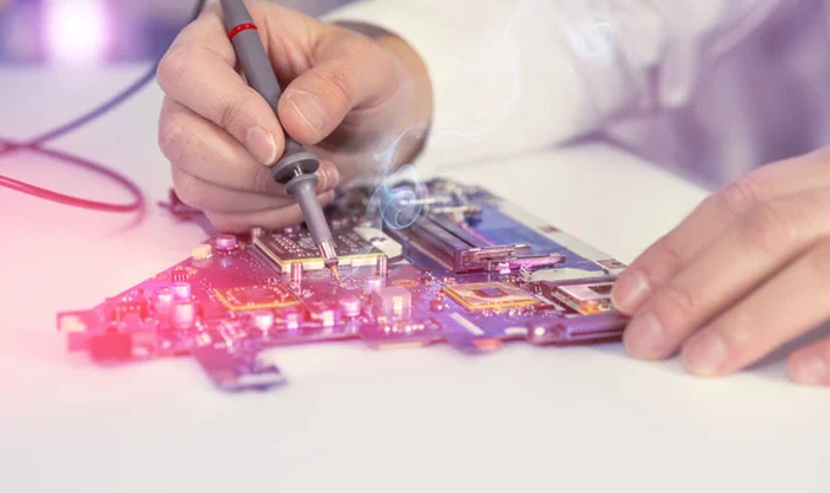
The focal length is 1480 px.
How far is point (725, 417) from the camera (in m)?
0.456
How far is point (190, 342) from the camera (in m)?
0.479
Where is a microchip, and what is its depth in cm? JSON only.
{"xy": [310, 252], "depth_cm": 55.4}
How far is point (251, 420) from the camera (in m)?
0.443
